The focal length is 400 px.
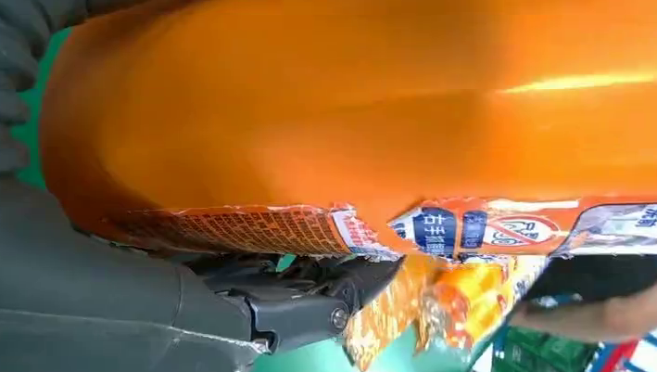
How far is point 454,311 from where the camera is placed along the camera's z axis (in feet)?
1.53

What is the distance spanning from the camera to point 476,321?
1.769 feet

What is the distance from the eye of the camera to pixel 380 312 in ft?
1.54

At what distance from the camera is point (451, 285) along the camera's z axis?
1.558ft

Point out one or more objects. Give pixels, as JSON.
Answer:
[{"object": "orange bottle", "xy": [375, 95]}]

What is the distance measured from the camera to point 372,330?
0.47 meters

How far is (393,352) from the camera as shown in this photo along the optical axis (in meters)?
0.54
